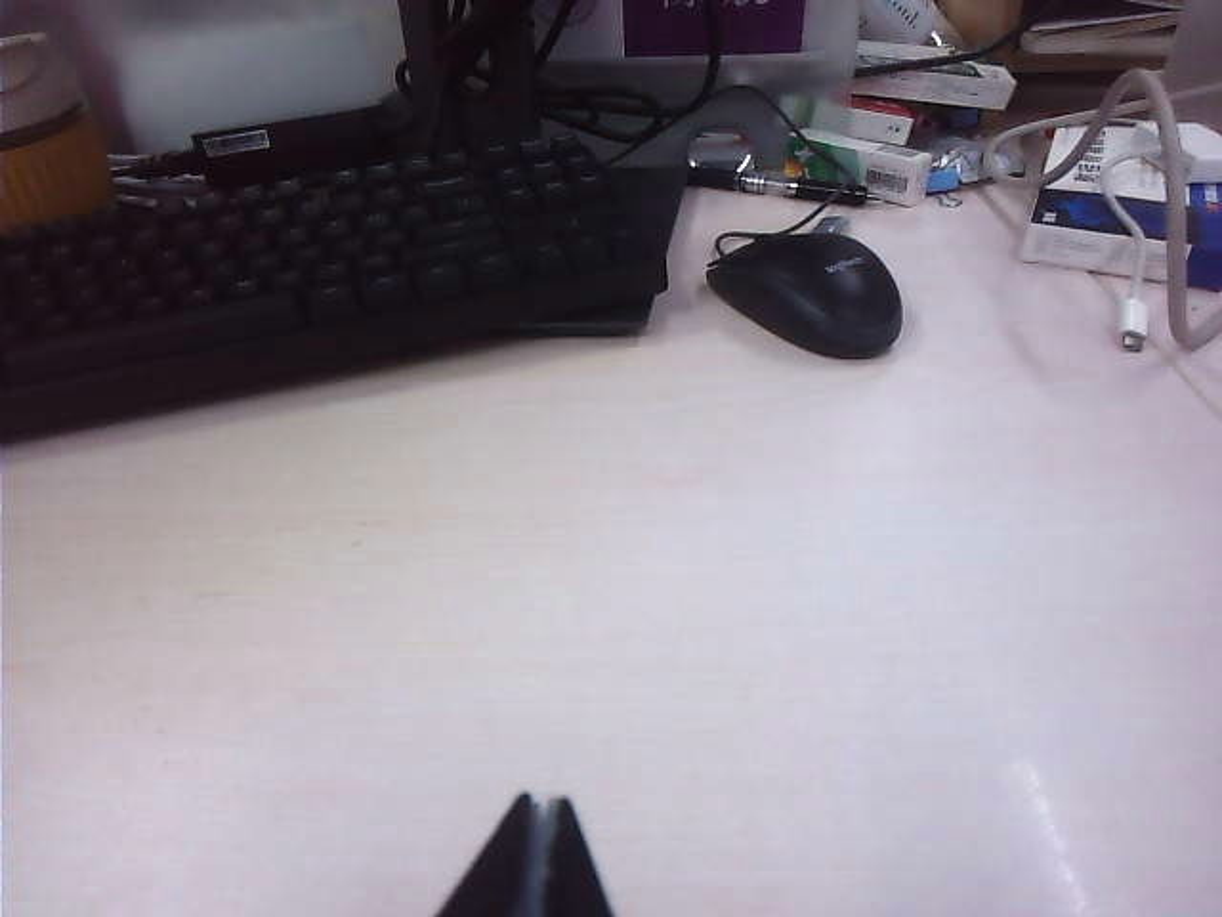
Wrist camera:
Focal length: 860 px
What's the biggest dimension of the black mouse at column 812, row 291?
9.0 cm

How far is the table at column 631, row 612 from me, looking through this camera?
27.9 cm

Say the depth of the black mouse at column 812, row 291.
39.1 cm

For this image, determine the depth of the black keyboard at column 316, row 258.
40.4 cm

